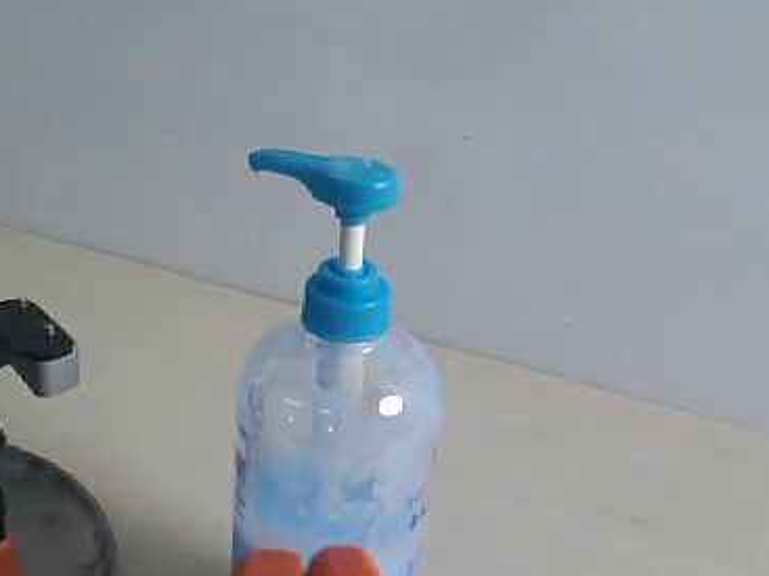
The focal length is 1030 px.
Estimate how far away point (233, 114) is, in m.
0.782
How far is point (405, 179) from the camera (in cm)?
74.4
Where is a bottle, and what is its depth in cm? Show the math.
Location: (334, 426)
Edges: (242, 376), (443, 385)
Span in pixels = sqrt((443 - 242)^2 + (385 - 376)^2) = 201 px
Real span ≈ 8.3 cm
Depth = focal length * real span / span in pixels = 1030 * 8.3 / 201 = 42.5 cm
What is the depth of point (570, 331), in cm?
74.3
